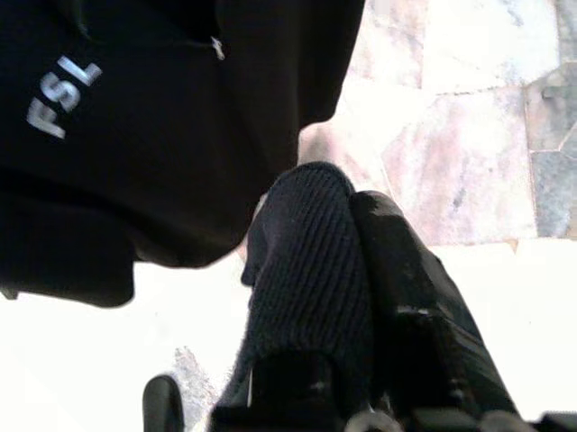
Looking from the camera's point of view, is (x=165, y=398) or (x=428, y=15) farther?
(x=428, y=15)

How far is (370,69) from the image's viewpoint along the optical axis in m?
0.875

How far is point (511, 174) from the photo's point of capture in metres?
0.759

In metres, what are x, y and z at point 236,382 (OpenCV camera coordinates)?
(-0.009, 0.031, 0.066)

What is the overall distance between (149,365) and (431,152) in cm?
71.1

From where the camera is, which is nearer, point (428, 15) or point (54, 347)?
point (54, 347)

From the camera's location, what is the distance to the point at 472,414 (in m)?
0.060

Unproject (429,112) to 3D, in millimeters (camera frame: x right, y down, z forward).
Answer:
(317, -223, 824)

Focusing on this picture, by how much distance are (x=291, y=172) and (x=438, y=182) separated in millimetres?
752

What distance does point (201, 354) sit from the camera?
0.673m

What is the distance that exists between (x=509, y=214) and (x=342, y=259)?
79.8cm

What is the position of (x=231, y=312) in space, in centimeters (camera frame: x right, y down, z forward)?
(-10.8, 19.1, 69.2)

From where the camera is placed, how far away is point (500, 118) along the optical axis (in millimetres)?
804

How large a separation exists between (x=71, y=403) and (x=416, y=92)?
3.118 feet

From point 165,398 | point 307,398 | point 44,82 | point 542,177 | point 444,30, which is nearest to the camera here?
point 307,398

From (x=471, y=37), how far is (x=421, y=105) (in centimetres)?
23.6

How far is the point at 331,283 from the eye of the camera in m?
0.059

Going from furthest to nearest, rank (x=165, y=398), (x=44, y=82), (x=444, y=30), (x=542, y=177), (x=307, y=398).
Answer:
(x=444, y=30) > (x=542, y=177) > (x=165, y=398) > (x=44, y=82) > (x=307, y=398)

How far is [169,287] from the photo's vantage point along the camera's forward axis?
2.369ft

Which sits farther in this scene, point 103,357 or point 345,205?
point 103,357

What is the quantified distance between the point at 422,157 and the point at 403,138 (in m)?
0.062

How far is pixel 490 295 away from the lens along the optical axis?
682 mm

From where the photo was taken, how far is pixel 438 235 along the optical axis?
0.730 m
